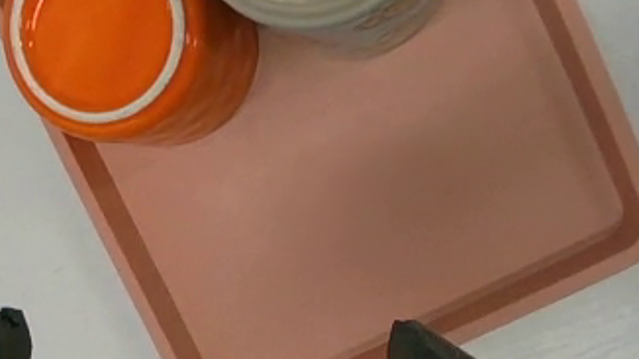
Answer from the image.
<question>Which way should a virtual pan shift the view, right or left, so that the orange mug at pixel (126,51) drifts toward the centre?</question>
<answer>left</answer>
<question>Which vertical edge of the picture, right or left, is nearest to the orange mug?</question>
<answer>left</answer>
